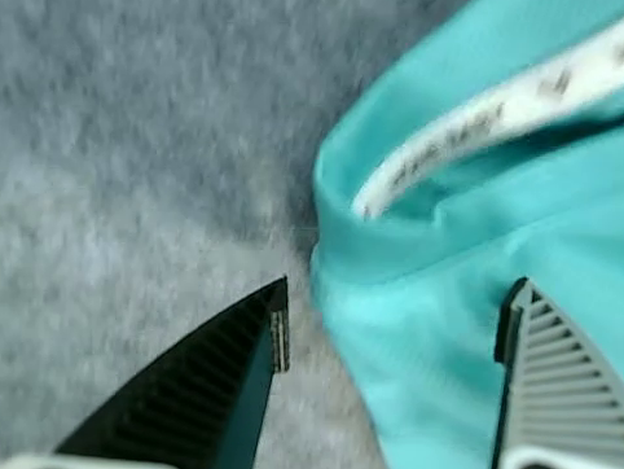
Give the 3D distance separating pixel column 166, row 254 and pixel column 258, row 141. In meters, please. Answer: Roughly 0.038 m in a straight line.
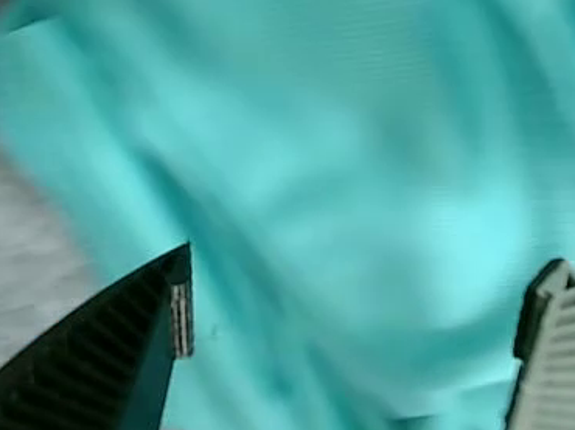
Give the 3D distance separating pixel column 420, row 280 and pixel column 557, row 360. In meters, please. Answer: Roughly 0.078 m in a straight line.
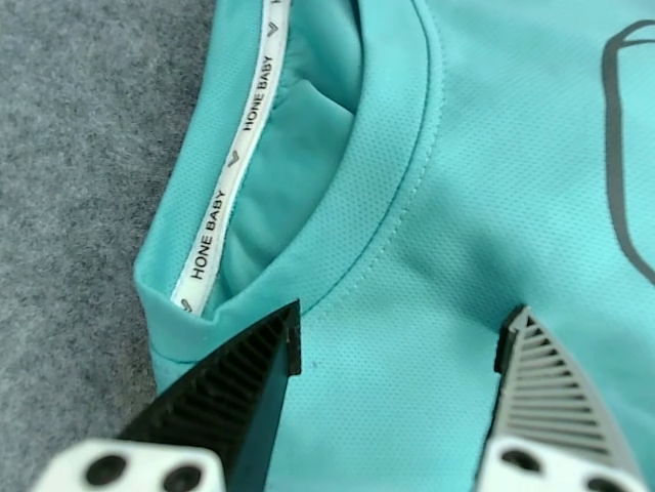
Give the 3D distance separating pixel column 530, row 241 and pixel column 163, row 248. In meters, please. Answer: Roughly 0.110 m in a straight line.
